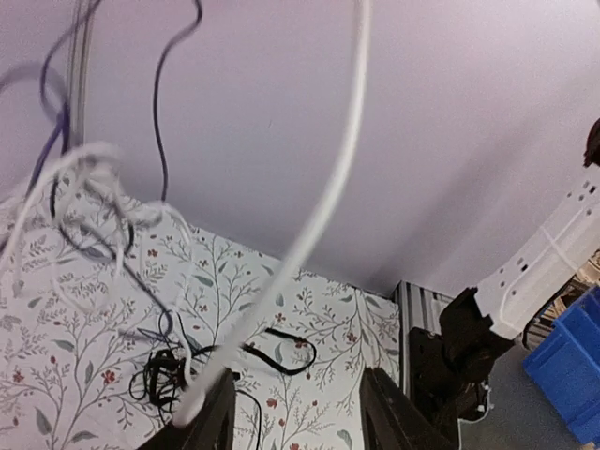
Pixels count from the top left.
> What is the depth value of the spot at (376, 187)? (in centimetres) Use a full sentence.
The spot at (376, 187) sits 49.3 centimetres from the camera.
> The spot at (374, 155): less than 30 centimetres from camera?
No.
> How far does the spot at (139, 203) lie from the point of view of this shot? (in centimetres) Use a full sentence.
The z-distance from the camera to the spot at (139, 203) is 52.8 centimetres.
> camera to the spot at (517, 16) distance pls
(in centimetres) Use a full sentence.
The spot at (517, 16) is at a depth of 31.9 centimetres.
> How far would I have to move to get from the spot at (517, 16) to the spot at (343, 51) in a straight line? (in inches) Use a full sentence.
The estimated distance from the spot at (343, 51) to the spot at (517, 16) is 10.7 inches.
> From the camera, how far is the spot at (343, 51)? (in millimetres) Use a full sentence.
Along the camera's viewing axis, the spot at (343, 51) is 408 millimetres out.
